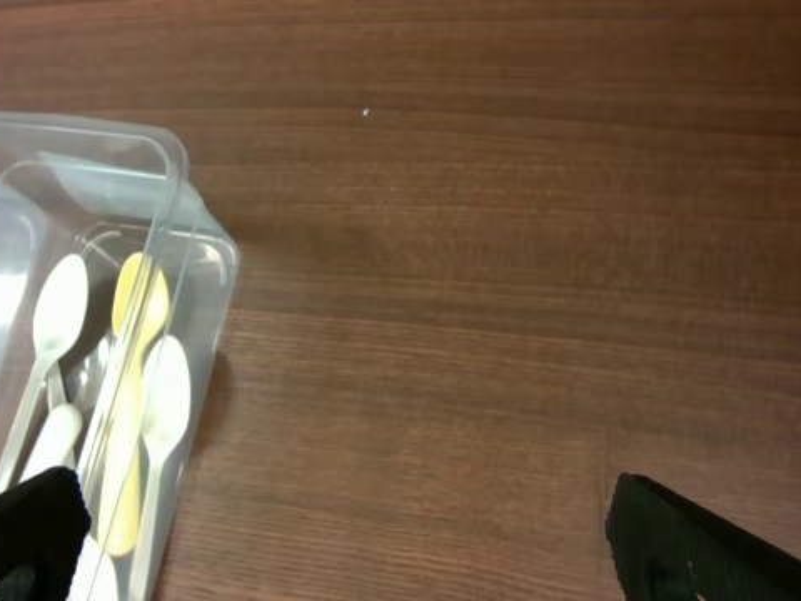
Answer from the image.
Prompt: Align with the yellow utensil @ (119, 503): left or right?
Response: Left

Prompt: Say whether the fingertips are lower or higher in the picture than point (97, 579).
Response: Higher

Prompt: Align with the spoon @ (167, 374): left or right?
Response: Left

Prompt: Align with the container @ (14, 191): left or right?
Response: Left

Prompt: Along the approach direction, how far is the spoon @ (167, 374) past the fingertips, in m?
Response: 0.167 meters

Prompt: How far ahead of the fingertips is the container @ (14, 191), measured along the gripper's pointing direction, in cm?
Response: 21.8 centimeters

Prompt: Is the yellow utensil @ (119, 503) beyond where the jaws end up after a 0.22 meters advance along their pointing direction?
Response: No

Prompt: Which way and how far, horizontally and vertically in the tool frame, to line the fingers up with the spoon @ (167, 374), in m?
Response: 0.094 meters left, then 0.082 meters down

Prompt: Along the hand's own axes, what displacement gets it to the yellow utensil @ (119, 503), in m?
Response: 0.117 meters left, then 0.139 meters down, then 0.135 meters forward

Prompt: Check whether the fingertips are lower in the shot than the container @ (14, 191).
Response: Yes

